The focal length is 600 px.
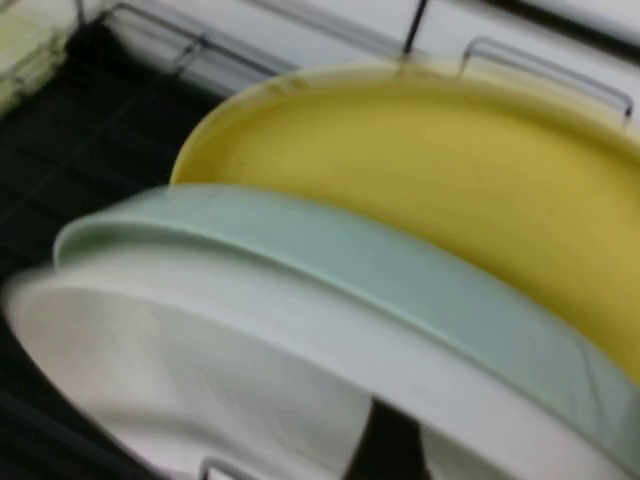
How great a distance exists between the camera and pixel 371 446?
0.088 meters
